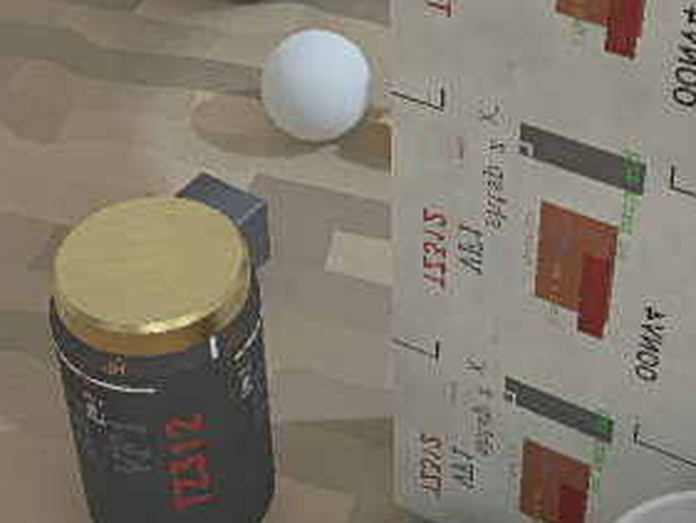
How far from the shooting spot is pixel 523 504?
0.578 metres

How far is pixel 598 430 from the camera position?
1.737 feet

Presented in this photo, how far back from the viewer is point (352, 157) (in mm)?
784

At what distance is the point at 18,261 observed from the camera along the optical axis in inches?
28.83

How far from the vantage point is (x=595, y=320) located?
0.497 meters

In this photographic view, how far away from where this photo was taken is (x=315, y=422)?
2.149ft

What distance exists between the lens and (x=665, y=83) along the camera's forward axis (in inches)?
16.70
